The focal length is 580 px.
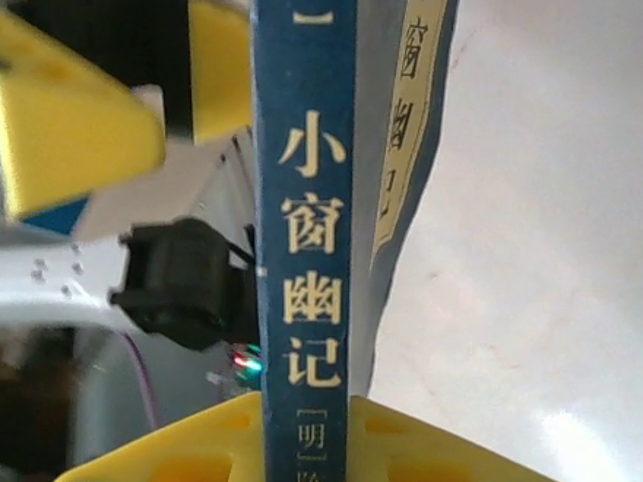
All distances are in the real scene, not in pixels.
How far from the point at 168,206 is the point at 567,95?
1.811 ft

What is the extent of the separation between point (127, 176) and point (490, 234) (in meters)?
0.27

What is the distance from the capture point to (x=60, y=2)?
18.5cm

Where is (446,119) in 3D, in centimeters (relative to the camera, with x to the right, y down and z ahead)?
(9.1, -9.0, 42.1)

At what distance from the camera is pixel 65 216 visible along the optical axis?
0.73 m

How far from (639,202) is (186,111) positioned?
22.3 centimetres

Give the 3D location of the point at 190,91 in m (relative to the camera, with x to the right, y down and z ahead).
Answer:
(-0.054, -0.062, 0.233)

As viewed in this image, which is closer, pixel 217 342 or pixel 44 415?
pixel 217 342

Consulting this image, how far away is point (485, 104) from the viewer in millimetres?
393

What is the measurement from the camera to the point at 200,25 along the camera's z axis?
219mm

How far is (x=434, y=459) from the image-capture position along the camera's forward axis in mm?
72

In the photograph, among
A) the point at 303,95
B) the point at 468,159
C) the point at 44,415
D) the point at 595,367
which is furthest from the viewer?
the point at 44,415

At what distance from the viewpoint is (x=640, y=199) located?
0.941 ft

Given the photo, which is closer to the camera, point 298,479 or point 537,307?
point 298,479

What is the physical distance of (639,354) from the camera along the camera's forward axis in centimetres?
26.7

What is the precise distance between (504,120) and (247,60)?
217 millimetres

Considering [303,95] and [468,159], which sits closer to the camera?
[303,95]

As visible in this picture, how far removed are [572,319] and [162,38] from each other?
0.24m

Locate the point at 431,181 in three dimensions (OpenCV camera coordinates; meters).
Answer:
(0.079, -0.043, 0.413)

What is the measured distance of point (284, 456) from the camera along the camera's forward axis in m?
0.06

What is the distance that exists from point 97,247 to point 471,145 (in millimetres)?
281

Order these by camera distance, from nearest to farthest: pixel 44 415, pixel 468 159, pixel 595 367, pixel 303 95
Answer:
pixel 303 95 < pixel 595 367 < pixel 468 159 < pixel 44 415

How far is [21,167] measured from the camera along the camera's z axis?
0.417 feet
